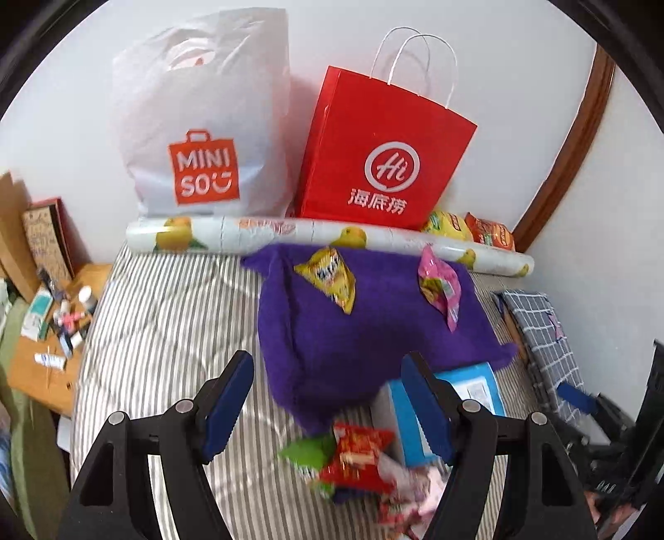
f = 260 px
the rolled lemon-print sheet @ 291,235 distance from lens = 33.6 cm
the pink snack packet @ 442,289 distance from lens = 32.9 cm
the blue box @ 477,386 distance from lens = 24.0 cm
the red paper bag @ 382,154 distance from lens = 31.3 cm
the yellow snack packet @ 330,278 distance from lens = 32.1 cm
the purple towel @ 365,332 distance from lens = 32.4 cm
